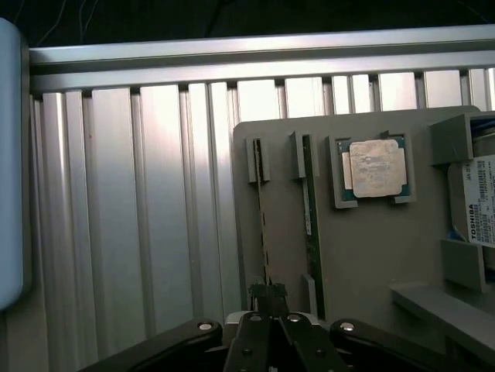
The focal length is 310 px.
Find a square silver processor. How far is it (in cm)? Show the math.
Position in the image: (377, 159)
Edges: (375, 140), (380, 196)
Size in the image = sqrt((380 - 375)^2 + (196 - 140)^2) = 56 px
Real size ≈ 4.3 cm
Distance = focal length * real size / size in the image = 310 * 4.3 / 56 = 23.8 cm
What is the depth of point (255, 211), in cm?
24.6
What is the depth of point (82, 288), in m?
0.245
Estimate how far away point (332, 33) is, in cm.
25.6
